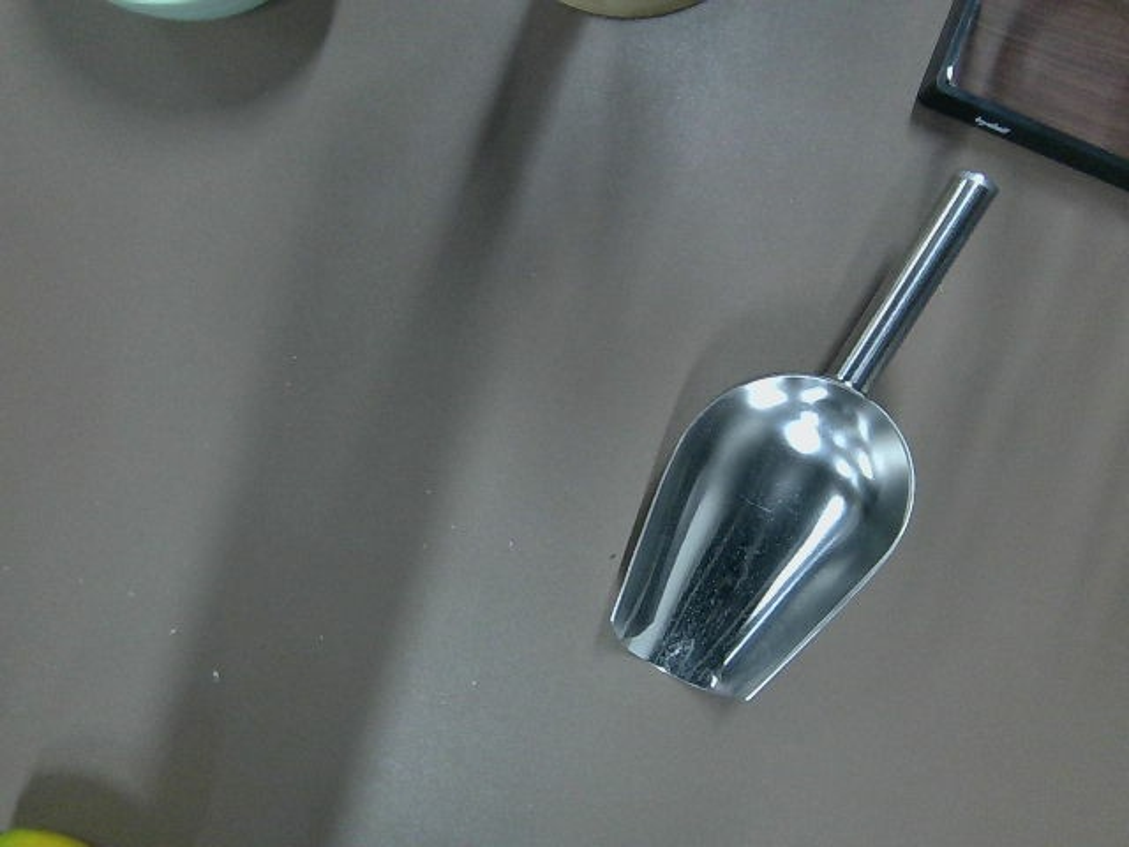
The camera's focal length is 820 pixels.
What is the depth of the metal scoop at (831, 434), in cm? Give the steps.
Physical span: about 7.8 cm
Endpoints: (769, 375), (909, 509)
Span in the image = sqrt((909 - 769)^2 + (509 - 375)^2) = 194 px
Depth = focal length * physical span / span in the image = 820 * 7.8 / 194 = 33.0 cm
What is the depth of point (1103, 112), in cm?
36.2
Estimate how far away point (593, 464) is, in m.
0.36
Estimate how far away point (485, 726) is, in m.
0.36
